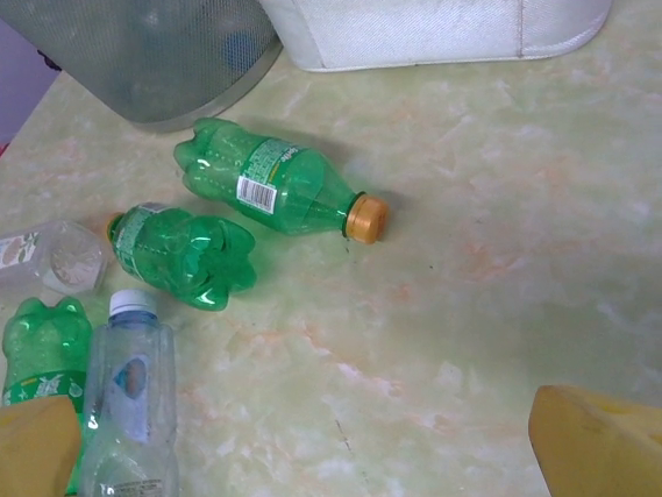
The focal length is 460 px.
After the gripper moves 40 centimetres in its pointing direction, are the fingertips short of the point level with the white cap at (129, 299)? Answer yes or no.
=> no
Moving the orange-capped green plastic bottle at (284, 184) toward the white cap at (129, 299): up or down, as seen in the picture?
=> down
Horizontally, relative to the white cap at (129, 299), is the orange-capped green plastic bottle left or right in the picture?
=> right
